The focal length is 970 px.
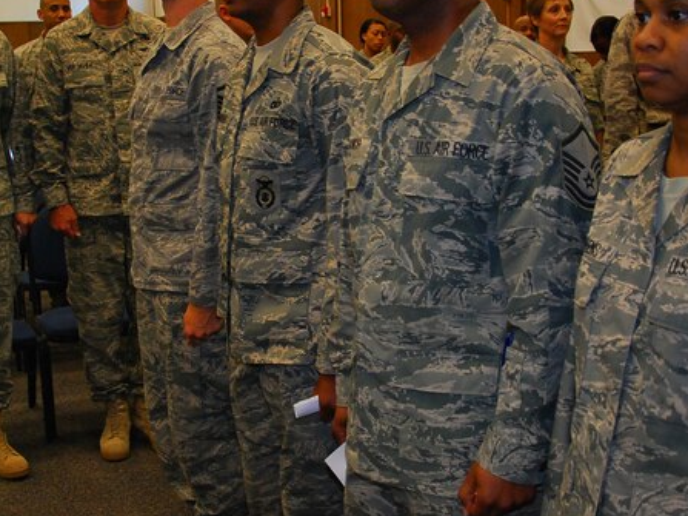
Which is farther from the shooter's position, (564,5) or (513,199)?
(564,5)

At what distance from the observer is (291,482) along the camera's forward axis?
222 cm

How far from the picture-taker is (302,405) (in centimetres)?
200

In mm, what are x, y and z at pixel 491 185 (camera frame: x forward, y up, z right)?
(1608, 121, 244)

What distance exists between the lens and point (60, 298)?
5203mm

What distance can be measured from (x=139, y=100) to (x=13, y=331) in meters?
1.68

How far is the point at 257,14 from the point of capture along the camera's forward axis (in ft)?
7.44

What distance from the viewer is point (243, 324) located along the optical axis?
226 cm

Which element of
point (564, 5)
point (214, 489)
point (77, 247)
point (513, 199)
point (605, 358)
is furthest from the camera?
point (564, 5)

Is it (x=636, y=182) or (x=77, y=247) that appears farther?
(x=77, y=247)

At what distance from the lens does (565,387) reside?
1.48m

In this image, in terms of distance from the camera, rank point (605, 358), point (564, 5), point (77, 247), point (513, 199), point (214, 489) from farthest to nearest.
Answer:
point (564, 5)
point (77, 247)
point (214, 489)
point (513, 199)
point (605, 358)

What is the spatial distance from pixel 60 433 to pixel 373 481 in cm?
272

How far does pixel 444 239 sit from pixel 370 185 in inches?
8.3

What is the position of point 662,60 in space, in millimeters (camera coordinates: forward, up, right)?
(1304, 265, 427)

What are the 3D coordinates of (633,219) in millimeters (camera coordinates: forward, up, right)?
(1363, 55, 403)

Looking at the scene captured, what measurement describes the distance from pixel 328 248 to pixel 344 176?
171mm

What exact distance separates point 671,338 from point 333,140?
3.44 feet

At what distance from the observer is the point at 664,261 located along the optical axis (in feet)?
4.28

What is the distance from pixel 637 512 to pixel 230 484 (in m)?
1.54

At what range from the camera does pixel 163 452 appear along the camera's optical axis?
2.92 metres

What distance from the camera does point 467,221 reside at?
163 centimetres

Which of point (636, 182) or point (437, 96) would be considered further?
point (437, 96)
